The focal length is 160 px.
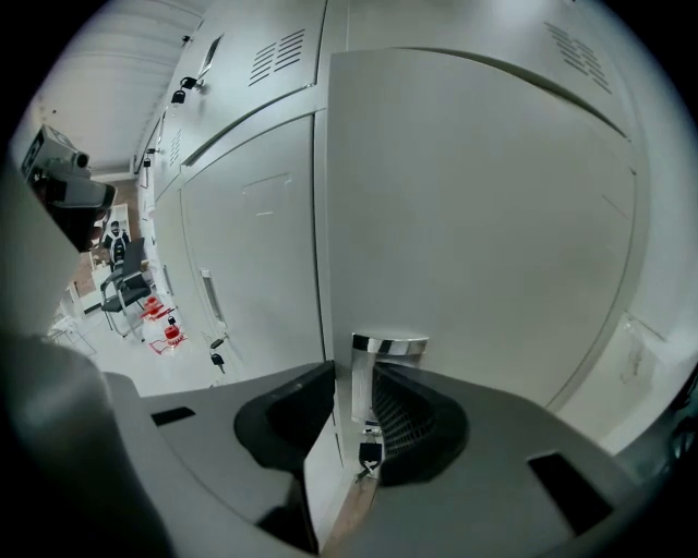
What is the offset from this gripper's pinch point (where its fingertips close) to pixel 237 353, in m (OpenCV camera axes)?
(-0.218, 0.091, 0.162)

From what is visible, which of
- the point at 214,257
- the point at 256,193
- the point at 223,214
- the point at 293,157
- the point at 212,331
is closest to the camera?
the point at 293,157

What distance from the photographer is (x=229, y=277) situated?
0.647 feet

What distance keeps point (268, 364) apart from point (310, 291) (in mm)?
174

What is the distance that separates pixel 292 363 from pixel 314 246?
163 mm

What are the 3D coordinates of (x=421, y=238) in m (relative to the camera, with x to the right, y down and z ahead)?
(0.045, -0.027, 0.100)

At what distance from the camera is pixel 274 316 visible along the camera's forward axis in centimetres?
18.5

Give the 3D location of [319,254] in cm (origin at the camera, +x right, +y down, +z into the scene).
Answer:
(-2.8, -2.2, 13.9)

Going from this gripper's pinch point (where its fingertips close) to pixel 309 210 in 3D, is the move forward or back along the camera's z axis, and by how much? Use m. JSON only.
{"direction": "forward", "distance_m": 0.024}

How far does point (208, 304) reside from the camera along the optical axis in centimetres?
25.1

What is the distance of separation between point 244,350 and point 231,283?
0.131 m

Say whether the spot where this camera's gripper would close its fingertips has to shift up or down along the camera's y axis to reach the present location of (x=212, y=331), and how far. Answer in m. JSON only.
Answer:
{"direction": "down", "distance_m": 0.061}

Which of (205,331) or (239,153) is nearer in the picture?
(239,153)

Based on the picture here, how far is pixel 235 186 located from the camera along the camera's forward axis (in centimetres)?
14.8

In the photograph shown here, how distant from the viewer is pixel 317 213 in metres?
0.126

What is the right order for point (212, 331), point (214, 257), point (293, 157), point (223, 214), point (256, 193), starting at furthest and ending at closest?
point (212, 331), point (214, 257), point (223, 214), point (256, 193), point (293, 157)

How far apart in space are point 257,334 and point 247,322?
0.025 meters

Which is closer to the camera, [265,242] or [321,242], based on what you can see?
[321,242]

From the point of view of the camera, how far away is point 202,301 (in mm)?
261

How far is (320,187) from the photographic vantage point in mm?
119

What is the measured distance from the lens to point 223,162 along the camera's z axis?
14.4 cm

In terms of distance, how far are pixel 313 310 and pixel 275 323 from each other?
0.067m

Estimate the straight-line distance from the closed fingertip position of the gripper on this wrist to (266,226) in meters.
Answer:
0.140

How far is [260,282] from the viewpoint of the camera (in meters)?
0.176

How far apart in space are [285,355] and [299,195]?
197mm

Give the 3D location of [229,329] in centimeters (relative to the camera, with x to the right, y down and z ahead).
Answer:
(-21.8, 8.8, 24.7)

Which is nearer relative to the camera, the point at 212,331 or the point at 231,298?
the point at 231,298
